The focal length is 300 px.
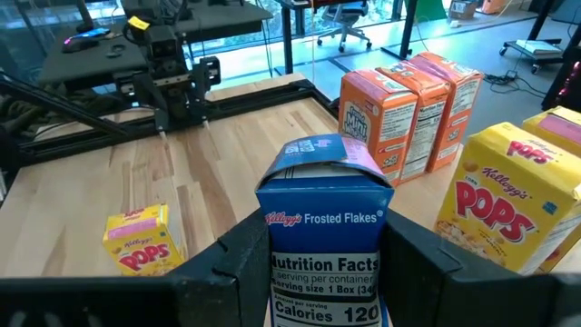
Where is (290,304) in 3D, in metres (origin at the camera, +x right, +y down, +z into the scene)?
(-0.002, 0.045, 0.094)

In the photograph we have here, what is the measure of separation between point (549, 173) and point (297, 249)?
0.596 ft

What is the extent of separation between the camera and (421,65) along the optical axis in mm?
320

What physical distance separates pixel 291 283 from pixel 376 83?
236mm

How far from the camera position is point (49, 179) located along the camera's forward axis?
62.0 cm

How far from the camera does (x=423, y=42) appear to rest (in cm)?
376.3

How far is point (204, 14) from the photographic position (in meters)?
1.129

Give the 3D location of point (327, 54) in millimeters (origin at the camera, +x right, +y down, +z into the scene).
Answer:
(382, -1360, 3640)

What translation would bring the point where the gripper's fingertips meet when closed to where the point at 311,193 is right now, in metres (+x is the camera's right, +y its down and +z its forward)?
(-0.006, -0.010, -0.025)

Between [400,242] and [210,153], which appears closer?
[400,242]

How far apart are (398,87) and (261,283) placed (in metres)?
0.240

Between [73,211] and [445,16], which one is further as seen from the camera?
[445,16]

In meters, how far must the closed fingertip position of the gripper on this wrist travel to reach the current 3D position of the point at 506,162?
0.161

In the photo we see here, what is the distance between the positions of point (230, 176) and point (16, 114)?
71.7 centimetres

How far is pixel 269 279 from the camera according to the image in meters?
0.090

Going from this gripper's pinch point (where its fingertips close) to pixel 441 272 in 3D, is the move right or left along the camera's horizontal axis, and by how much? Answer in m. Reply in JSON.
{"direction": "right", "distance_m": 0.019}

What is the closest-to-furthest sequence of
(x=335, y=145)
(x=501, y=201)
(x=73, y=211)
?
(x=335, y=145), (x=501, y=201), (x=73, y=211)

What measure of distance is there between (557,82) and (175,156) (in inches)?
120.22

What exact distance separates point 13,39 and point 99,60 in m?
2.799

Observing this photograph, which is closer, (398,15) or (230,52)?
(230,52)

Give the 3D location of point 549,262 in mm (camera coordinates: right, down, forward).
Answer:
(218, 85, 251)

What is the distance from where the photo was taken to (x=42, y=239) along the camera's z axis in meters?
0.497

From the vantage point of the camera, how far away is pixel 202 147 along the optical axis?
688 millimetres

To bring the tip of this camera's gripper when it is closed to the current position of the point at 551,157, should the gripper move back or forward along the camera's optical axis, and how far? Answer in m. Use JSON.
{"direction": "forward", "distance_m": 0.076}

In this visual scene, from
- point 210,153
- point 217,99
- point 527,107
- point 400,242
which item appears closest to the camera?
point 400,242

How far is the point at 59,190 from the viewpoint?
591 mm

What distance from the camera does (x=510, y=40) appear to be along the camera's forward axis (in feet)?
12.236
